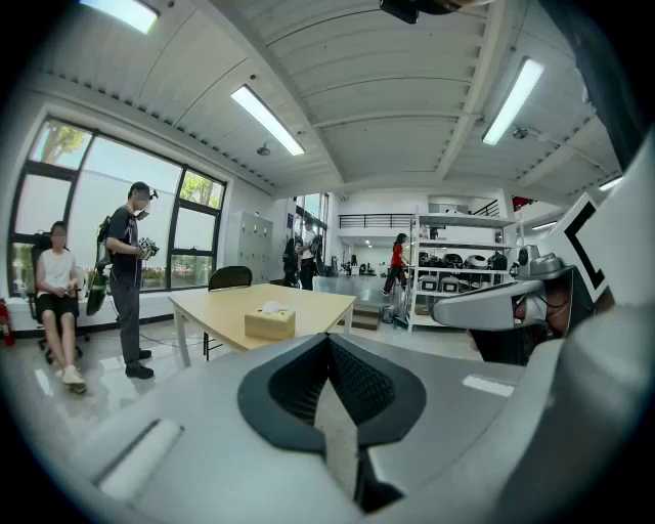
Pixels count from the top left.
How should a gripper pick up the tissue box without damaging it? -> Grip it gently by its opposite sides, so that it isn't crushed and the tissue on top isn't torn.
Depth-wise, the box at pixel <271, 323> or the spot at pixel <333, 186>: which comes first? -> the box at pixel <271, 323>
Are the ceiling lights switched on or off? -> The ceiling lights are switched on.
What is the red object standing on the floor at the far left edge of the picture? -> It looks like a fire extinguisher.
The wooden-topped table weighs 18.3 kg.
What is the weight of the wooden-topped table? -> 18.3 kg
